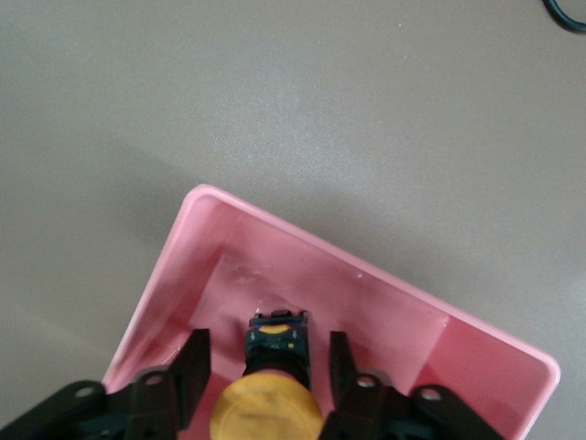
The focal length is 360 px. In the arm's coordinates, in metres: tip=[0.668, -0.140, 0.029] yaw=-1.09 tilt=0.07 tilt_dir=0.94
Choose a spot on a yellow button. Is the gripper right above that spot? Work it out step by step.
Yellow button: at (265, 405)
Going straight down, the gripper lands at: (271, 350)
Gap right in the image ≈ 0.003 m
Gap up in the image ≈ 0.003 m
Image right, in the arm's axes = (cos(yaw), sin(yaw)) = (cos(-1.09), sin(-1.09)) = (0.462, -0.887)
Image up, in the arm's axes = (-sin(yaw), cos(yaw)) = (0.887, 0.462)
Move = gap right × image right + gap up × image up = 0.003 × (0.462, -0.887) + 0.003 × (0.887, 0.462) = (0.004, -0.001) m
Target = tip + move = (0.668, -0.140) + (0.004, -0.001) = (0.672, -0.141) m
Length of the move = √(0.004² + (-0.001)²) = 0.004 m
Lined up (within 0.02 m)? 0.004 < 0.02, so yes
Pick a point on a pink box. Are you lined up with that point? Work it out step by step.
Pink box: at (233, 261)
Going straight down, the gripper lands at: (271, 350)
Gap right in the image ≈ -0.024 m
Gap up in the image ≈ 0.037 m
Image right, in the arm's axes = (cos(yaw), sin(yaw)) = (cos(-1.09), sin(-1.09)) = (0.462, -0.887)
Image up, in the arm's axes = (-sin(yaw), cos(yaw)) = (0.887, 0.462)
Move = gap right × image right + gap up × image up = -0.024 × (0.462, -0.887) + 0.037 × (0.887, 0.462) = (0.022, 0.038) m
Target = tip + move = (0.668, -0.140) + (0.022, 0.038) = (0.690, -0.102) m
Length of the move = √(0.022² + 0.038²) = 0.044 m
Lined up (within 0.02 m)? 0.044 ≥ 0.02, so no
